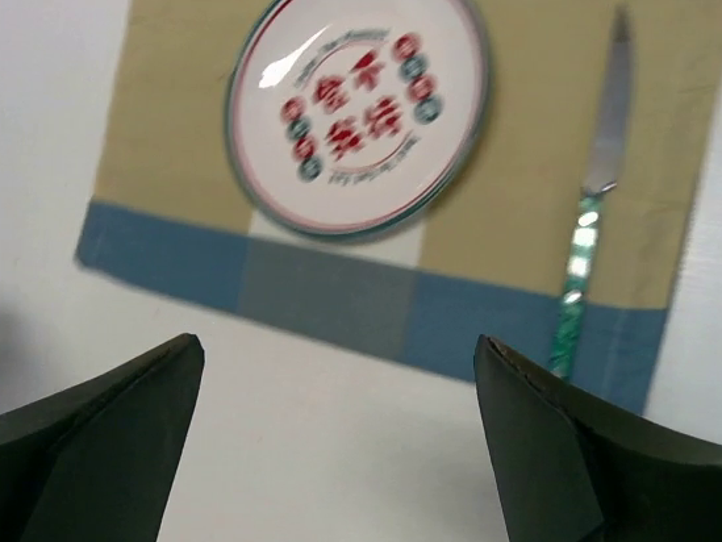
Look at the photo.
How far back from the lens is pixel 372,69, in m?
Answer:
0.371 m
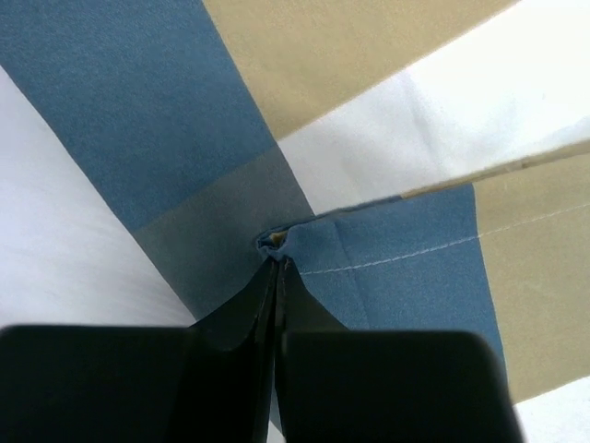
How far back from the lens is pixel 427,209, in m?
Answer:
0.150 m
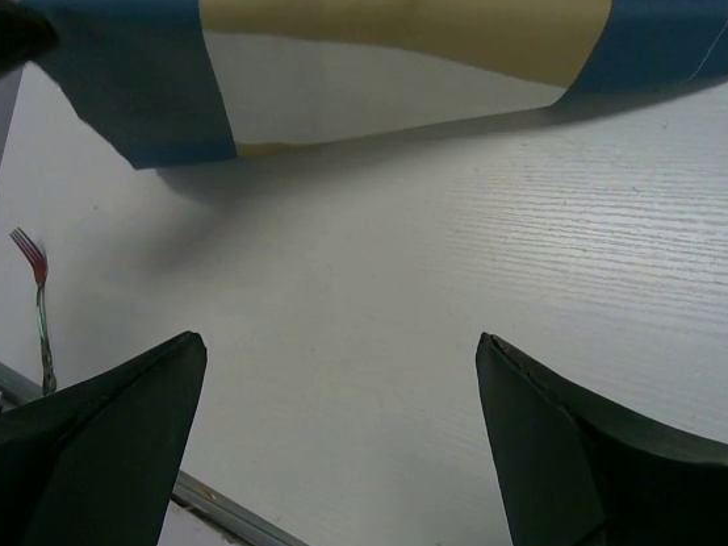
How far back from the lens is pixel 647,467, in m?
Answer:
0.062 m
